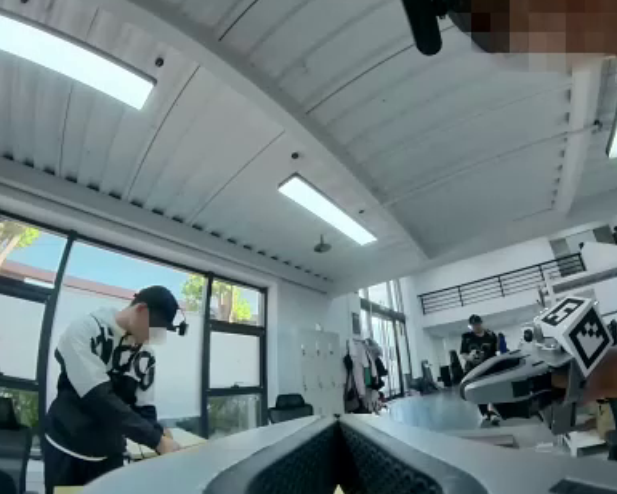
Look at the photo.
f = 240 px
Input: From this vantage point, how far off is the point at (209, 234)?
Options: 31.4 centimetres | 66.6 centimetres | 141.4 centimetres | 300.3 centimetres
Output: 300.3 centimetres
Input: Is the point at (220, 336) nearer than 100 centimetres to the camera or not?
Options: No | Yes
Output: No
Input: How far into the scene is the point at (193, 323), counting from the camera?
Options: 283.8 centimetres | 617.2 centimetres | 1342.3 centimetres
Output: 283.8 centimetres
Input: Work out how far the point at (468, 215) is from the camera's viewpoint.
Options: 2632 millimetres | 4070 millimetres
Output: 2632 millimetres
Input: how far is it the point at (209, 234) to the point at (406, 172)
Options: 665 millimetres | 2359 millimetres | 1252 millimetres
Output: 2359 millimetres
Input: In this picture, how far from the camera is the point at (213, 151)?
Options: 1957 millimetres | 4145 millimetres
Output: 1957 millimetres
